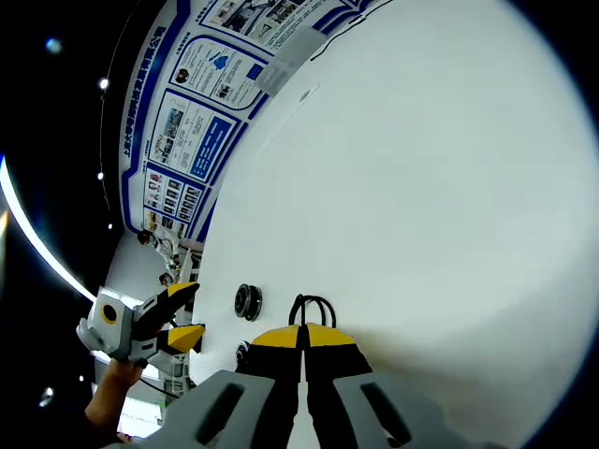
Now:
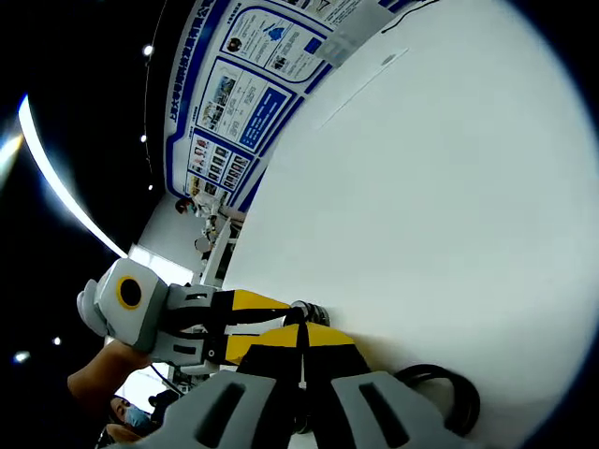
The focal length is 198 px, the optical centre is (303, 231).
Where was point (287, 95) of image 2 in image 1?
[232, 123]
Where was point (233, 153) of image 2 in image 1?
[185, 185]
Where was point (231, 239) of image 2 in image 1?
[194, 270]
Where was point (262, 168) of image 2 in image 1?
[213, 198]
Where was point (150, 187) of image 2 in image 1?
[109, 226]
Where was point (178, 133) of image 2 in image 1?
[132, 168]
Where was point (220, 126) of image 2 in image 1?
[171, 159]
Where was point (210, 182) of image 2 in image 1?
[166, 216]
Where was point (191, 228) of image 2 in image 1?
[154, 263]
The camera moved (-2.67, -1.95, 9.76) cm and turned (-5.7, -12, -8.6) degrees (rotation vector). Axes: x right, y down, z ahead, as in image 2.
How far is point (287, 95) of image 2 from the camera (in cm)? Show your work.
Same point in image 1: (232, 123)
Lens distortion: too large to triangulate
Depth ~ 184.0 cm
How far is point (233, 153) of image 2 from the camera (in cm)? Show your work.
Same point in image 1: (185, 185)
Lens distortion: too large to triangulate
Depth ~ 270.7 cm
